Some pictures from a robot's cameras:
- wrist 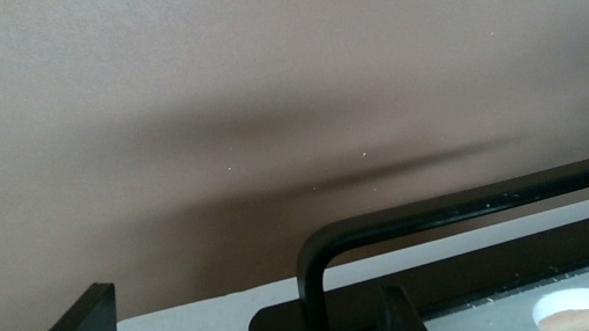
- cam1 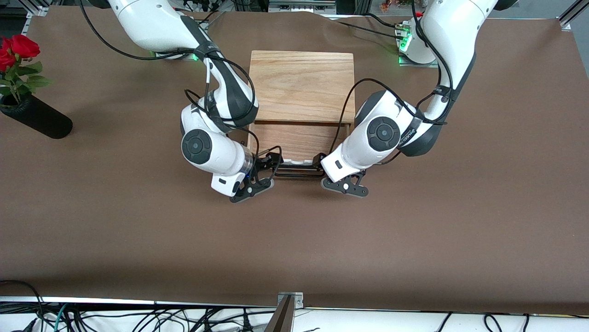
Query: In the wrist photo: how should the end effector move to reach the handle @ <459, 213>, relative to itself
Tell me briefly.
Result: To get to the handle @ <459, 213>: 8.4 cm to the right, 2.5 cm up and 2.0 cm forward.
